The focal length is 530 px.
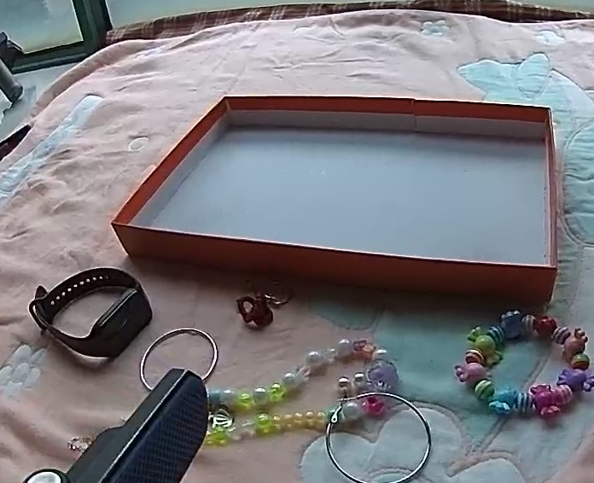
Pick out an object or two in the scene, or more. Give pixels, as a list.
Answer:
- bead necklace [288, 400]

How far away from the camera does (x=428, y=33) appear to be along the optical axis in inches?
23.79

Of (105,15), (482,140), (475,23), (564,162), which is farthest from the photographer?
(105,15)

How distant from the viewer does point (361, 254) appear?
0.29 m

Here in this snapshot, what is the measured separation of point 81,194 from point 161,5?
493mm

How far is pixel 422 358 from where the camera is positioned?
0.27m

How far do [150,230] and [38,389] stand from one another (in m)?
0.13

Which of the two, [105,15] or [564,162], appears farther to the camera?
[105,15]

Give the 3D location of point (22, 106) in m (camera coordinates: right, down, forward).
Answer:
(-0.481, -0.215, 0.790)

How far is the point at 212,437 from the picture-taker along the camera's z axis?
252mm

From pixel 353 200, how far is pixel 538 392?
198 mm

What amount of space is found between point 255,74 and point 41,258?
1.077ft

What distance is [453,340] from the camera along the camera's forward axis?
0.27m

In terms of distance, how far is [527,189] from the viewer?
1.146ft

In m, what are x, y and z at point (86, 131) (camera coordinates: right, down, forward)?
(-0.253, -0.122, 0.575)

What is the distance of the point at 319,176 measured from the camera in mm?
410

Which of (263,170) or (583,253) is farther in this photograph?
(263,170)

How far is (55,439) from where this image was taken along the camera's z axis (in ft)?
0.88
